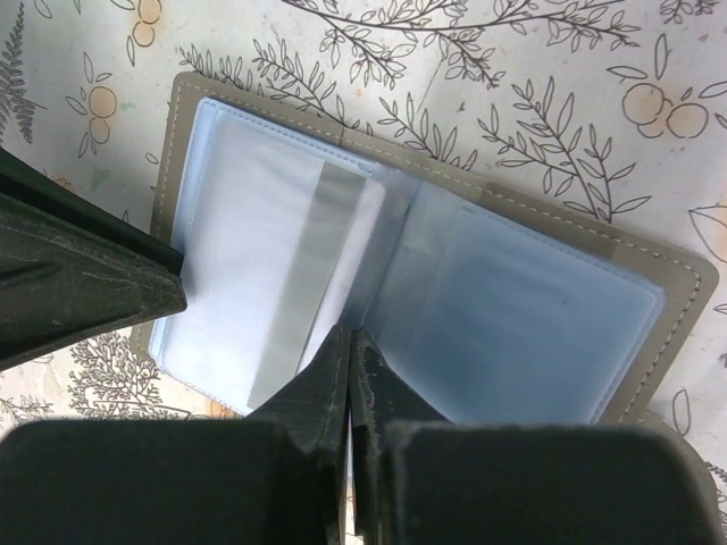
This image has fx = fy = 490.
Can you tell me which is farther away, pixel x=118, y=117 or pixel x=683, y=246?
Pixel x=118, y=117
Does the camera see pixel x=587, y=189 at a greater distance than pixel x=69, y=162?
No
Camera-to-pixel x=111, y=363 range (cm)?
19.3 cm
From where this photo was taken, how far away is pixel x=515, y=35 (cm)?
12.5 cm
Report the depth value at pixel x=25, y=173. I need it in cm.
14.3 cm
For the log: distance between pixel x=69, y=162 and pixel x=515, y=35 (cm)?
16.1 cm
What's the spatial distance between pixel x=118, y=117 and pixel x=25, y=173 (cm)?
4.0 cm
